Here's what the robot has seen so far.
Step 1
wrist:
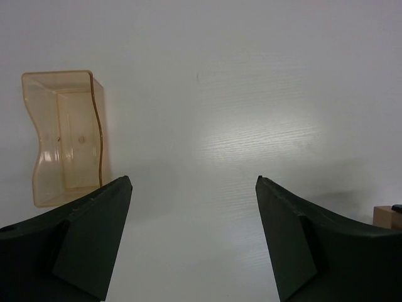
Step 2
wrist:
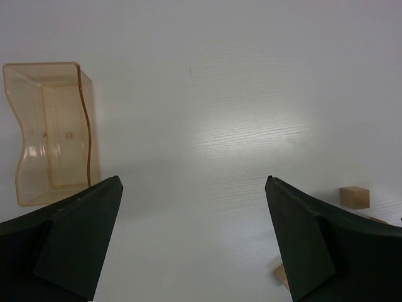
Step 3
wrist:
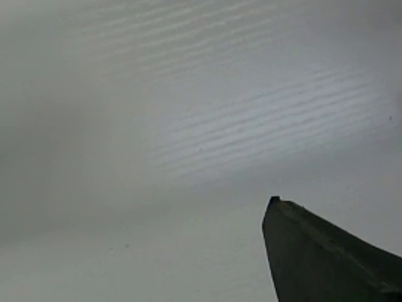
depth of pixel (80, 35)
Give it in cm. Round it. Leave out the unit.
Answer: 25
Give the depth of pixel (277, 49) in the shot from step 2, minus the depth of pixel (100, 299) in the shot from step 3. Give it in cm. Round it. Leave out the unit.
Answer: 8
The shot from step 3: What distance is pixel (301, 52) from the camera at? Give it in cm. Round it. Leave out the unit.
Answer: 29
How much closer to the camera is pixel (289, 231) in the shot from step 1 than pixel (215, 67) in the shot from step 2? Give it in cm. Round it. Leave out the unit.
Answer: 27
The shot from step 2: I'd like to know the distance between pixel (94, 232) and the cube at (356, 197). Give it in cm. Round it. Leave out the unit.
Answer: 39
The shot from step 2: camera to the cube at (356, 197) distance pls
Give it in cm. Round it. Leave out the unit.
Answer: 38
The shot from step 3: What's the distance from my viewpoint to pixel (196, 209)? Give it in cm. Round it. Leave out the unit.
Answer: 30
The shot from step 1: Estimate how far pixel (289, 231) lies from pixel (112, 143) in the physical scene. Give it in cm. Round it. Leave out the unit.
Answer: 31
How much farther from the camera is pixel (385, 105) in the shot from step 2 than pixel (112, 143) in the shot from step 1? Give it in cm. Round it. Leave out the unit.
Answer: 6
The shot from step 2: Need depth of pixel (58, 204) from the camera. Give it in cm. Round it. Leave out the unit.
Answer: 10
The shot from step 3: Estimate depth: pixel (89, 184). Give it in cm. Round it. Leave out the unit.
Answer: 27
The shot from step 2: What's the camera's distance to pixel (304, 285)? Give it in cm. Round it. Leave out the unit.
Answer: 9
